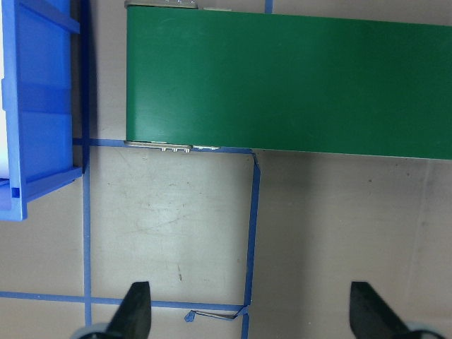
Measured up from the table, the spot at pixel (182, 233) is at 0.0 inches.
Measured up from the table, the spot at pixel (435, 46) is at 2.7 inches.
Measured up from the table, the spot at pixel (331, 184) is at 0.0 inches.
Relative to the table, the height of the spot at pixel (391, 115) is 2.7 inches.
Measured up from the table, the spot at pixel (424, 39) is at 2.7 inches.
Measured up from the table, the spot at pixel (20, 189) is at 5.4 inches.
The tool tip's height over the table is 11.9 inches.
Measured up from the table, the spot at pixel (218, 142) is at 2.7 inches.
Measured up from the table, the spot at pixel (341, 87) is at 2.6 inches.
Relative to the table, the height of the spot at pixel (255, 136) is 2.7 inches.
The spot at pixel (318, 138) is 2.7 inches above the table.
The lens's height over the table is 17.8 inches.
